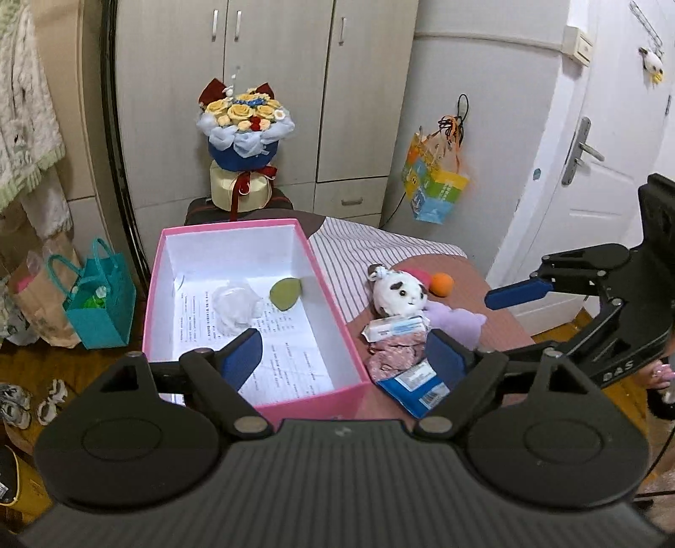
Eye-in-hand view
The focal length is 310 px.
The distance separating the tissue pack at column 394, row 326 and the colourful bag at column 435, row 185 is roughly twenty-five inches.
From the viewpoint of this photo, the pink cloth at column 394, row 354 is fifteen inches away.
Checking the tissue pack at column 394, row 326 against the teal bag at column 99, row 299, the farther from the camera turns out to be the teal bag.
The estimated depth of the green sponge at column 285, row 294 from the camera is eighteen inches.
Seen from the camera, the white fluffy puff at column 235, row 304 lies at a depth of fifteen inches.
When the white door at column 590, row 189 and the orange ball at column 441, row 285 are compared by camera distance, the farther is the white door.
